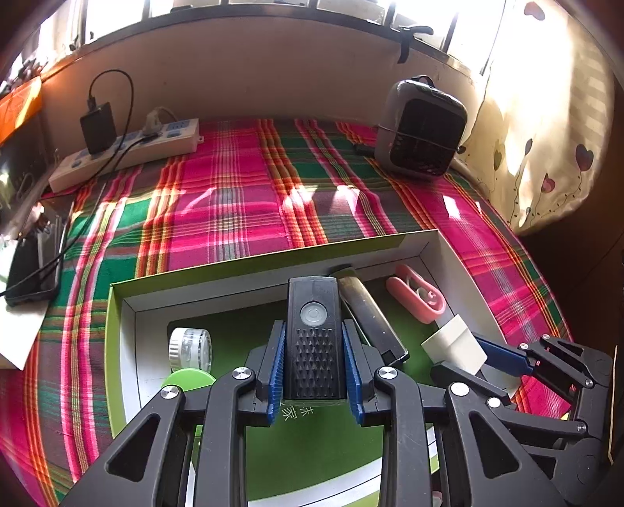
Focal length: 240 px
Identify whichever of the surface at (474,378) and the surface at (234,153) lies farther from the camera.
Of the surface at (474,378) and the surface at (234,153), the one with the larger depth is the surface at (234,153).

If I'm looking through this camera, how far away is the surface at (126,288) in inches?
Measured from the camera, the surface at (126,288) is 4.4 inches away.

Tell me the distance from the viewpoint to the surface at (243,316). Answer in inches.
The photo places the surface at (243,316) at a depth of 5.8 inches.

What's the spatial distance between the surface at (243,316) and the surface at (126,288) in inches?
Measured point to point, the surface at (243,316) and the surface at (126,288) are 3.1 inches apart.

